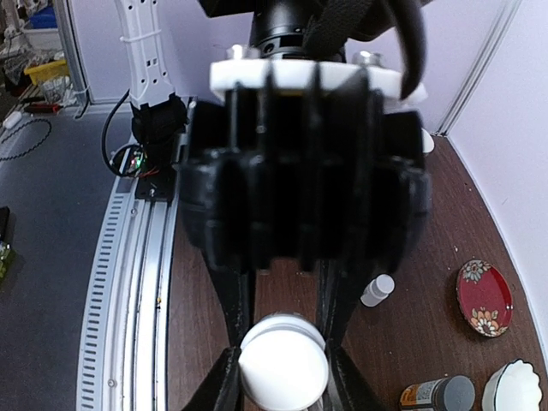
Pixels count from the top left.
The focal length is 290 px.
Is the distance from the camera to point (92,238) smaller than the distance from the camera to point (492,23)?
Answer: Yes.
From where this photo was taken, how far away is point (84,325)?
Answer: It's about 32.3 cm away.
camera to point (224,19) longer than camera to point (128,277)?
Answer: Yes.
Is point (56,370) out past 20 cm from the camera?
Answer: Yes.
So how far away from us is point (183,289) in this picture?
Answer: About 38.9 cm from the camera.
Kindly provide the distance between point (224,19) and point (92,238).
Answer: Estimated: 49.3 cm.
